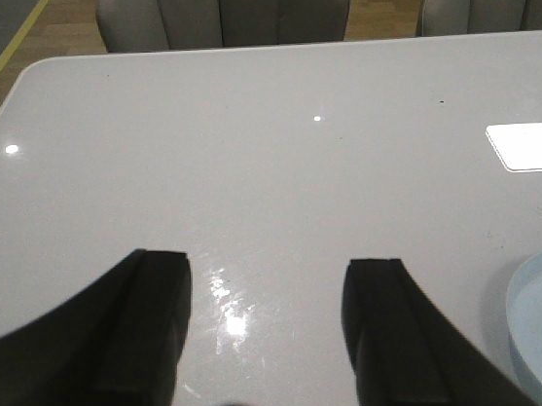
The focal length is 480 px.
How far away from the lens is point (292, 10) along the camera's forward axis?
0.977 meters

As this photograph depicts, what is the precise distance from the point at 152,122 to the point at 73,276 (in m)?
0.254

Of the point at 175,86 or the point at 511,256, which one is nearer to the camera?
the point at 511,256

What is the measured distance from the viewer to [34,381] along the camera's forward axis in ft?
0.219

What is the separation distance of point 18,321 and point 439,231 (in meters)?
0.424

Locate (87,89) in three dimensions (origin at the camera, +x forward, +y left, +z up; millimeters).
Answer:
(719, 278, 172)

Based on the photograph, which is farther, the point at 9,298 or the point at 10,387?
the point at 9,298

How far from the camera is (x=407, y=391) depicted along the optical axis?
0.242ft

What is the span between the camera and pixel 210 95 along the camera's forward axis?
69.9 centimetres

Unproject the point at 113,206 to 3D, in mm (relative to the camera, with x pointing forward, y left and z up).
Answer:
(552, 181, -4)

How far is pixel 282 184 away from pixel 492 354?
0.276 m

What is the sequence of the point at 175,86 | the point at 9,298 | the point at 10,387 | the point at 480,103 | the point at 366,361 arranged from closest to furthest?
the point at 10,387 → the point at 366,361 → the point at 9,298 → the point at 480,103 → the point at 175,86

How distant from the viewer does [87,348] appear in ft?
0.255

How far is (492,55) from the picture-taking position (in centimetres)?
74.3

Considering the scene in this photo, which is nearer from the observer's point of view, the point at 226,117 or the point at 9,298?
the point at 9,298

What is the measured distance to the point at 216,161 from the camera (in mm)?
600

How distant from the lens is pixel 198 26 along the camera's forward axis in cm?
101.5

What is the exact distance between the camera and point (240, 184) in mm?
570

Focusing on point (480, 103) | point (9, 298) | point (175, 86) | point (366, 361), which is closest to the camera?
point (366, 361)

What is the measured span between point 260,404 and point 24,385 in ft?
1.176

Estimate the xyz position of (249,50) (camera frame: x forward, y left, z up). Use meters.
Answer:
(0.783, 0.036, 0.254)

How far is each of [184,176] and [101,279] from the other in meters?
0.492

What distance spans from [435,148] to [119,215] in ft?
1.284
